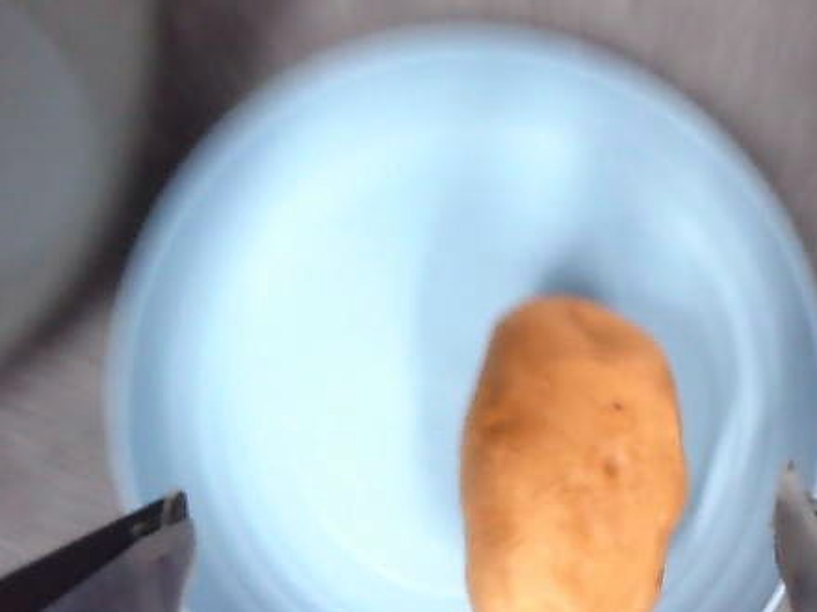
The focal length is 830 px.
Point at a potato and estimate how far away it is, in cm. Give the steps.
Position in the image: (574, 475)
Edge pixels: (461, 479), (687, 479)
Span in the image = 687 - 461 = 226 px
Real span ≈ 5.7 cm
Depth = focal length × real span / span in the image = 830 × 5.7 / 226 = 20.9 cm
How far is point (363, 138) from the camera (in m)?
0.249
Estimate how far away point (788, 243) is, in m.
0.227
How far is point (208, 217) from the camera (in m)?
0.246
